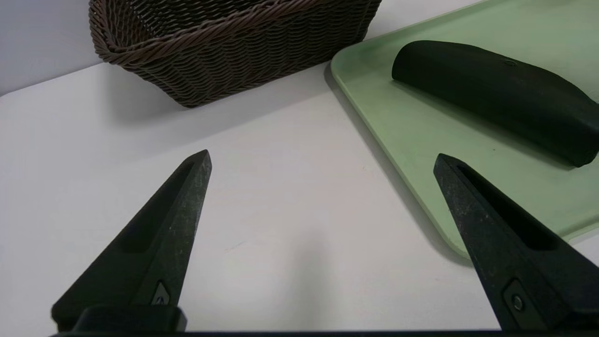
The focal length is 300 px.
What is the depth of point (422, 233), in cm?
23.0
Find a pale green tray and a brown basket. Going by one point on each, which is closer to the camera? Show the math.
Pale green tray: pixel (541, 32), depth ≈ 33.6 cm
Brown basket: pixel (208, 48), depth ≈ 26.9 cm
Compare the depths: 26.9 < 33.6
Closer: brown basket
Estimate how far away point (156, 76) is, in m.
0.28
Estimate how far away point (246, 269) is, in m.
0.23
